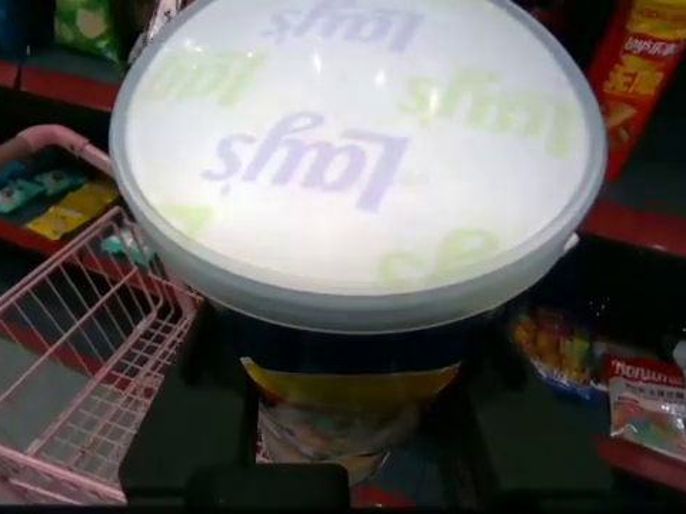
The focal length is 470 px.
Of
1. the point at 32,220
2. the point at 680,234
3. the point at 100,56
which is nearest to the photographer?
the point at 680,234

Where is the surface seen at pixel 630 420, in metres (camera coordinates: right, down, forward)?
(0.482, 0.276, 0.821)

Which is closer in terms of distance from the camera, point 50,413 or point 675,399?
point 675,399

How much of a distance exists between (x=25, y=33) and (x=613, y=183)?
982mm

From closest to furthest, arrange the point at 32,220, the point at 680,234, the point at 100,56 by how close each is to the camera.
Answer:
1. the point at 680,234
2. the point at 100,56
3. the point at 32,220

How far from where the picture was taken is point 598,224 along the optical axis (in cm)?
58.5

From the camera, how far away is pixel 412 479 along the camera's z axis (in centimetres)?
110.7

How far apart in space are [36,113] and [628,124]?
1.31 metres

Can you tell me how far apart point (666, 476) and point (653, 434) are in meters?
0.06

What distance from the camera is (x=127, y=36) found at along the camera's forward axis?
0.80 metres

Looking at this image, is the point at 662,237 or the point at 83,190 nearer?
the point at 662,237

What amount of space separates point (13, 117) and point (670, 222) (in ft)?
4.85

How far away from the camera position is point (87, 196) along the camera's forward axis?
3.640 ft

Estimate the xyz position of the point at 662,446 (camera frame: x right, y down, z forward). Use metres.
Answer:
(0.516, 0.308, 0.796)

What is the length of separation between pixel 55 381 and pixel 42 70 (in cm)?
86.6

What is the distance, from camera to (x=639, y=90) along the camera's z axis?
55.7 cm

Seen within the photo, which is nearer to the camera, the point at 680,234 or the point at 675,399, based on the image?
the point at 680,234

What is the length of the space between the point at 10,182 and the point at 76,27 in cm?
54.9

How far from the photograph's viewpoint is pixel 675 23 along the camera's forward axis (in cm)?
51.9

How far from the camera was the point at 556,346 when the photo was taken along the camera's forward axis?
0.90 meters

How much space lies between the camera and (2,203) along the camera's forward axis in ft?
3.53

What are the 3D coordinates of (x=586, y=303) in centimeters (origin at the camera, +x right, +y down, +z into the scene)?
(49.9, 9.7, 100.1)

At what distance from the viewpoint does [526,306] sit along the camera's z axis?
96.1 cm
